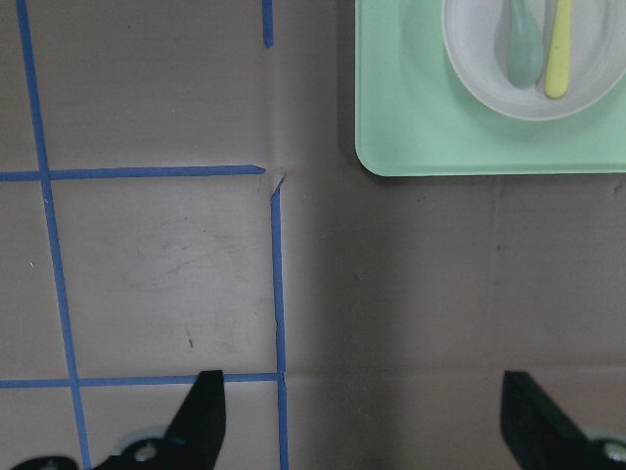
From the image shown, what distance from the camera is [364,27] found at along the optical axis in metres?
0.454

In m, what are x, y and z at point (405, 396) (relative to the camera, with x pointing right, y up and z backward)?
(0.104, -0.191, -0.534)

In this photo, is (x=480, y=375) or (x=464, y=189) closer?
(x=464, y=189)

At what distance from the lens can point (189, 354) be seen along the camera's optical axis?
1.685ft

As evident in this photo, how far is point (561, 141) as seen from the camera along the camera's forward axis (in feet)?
1.590

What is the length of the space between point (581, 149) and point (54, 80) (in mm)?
556

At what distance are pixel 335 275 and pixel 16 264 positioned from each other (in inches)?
13.69

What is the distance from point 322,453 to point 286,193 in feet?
1.036

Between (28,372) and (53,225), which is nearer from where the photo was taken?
(53,225)

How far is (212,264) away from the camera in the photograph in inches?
19.48

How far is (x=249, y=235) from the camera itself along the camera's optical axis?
0.491 m

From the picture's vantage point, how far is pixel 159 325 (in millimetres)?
506

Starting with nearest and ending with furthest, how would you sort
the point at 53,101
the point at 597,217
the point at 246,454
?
the point at 53,101, the point at 597,217, the point at 246,454

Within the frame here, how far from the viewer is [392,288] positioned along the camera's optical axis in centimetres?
50.9

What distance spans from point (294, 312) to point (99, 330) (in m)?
0.219

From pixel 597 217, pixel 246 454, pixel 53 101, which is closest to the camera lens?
pixel 53 101

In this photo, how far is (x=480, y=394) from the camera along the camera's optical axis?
53.7 cm

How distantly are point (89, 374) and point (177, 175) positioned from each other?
0.252m

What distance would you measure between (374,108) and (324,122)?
54 millimetres

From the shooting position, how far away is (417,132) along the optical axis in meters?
0.475

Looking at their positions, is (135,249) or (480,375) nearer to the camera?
(135,249)

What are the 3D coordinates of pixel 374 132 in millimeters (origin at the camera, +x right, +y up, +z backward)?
(59, 106, -473)

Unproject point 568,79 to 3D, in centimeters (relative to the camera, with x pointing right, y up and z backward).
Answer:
(25.8, 15.8, -46.3)
